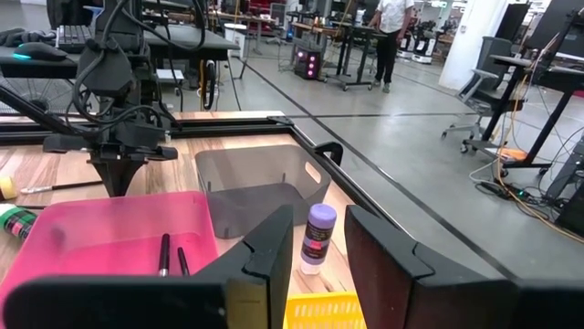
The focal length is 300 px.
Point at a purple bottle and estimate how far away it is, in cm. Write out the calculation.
Position in the image: (323, 214)
Endpoints: (305, 236), (329, 242)
Size in pixels = √((329 - 305)² + (242 - 236)²) = 25 px
Real size ≈ 3.0 cm
Distance = focal length · real size / size in pixels = 300 · 3.0 / 25 = 36.0 cm
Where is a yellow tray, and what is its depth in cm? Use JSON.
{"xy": [329, 310], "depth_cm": 31.1}
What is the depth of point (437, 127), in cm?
392.3
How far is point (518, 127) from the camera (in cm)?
351.7
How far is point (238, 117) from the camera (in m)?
0.838
